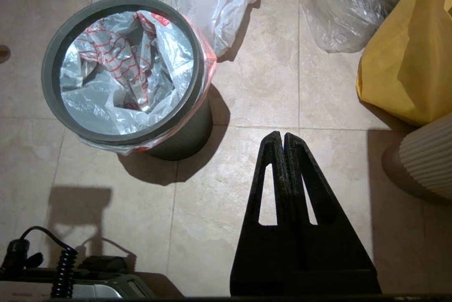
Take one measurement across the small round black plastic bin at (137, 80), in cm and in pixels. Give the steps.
True size ≈ 26.3 cm
Edge pixels: (41, 80), (203, 80)
Apparent size = 203 − 41 = 162 px
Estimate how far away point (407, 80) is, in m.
0.534
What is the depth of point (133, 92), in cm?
52.1
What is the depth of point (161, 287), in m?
0.613
